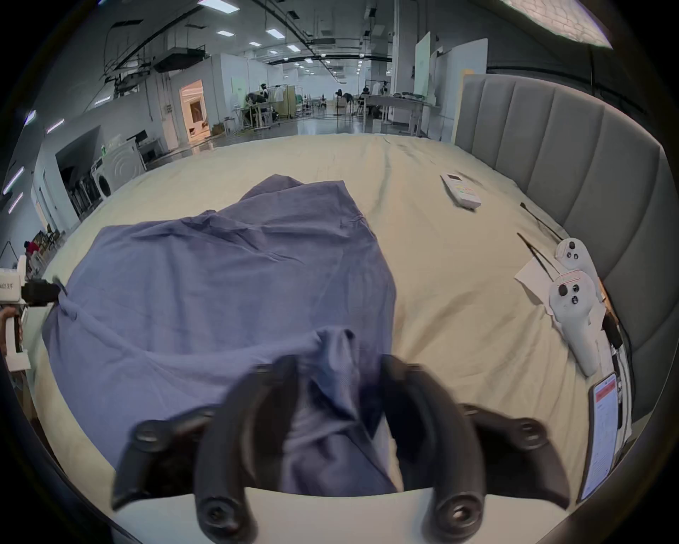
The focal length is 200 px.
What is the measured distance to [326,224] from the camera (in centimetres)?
22.2

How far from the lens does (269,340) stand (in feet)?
0.449

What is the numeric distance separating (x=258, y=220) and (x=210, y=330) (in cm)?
13.7

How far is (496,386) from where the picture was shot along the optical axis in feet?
0.351

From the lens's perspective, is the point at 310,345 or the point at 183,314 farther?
the point at 183,314

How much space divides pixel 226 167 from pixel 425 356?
0.583m

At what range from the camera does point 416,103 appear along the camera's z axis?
2.061 meters

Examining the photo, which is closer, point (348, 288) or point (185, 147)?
point (348, 288)

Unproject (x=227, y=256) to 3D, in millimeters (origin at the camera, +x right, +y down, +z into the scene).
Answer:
(-122, -17, 196)

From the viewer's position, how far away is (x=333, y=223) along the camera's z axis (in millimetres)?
224

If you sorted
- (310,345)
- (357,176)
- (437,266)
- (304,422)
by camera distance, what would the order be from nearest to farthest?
(304,422) < (310,345) < (437,266) < (357,176)

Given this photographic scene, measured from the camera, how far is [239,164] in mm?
438

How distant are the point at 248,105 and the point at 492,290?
7.283 meters

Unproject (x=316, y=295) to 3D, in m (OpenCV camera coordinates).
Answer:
(-0.019, 0.019, 0.163)

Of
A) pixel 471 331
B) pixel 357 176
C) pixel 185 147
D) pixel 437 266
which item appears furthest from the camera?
pixel 185 147

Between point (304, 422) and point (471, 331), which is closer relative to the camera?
point (304, 422)

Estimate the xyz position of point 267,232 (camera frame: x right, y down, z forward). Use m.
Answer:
(-0.082, -0.044, 0.214)

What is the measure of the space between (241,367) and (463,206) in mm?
364

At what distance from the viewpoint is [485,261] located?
197 millimetres

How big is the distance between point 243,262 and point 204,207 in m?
0.191

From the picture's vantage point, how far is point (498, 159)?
1.440ft

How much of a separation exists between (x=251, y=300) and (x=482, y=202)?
1.303 feet

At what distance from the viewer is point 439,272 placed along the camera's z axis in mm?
186
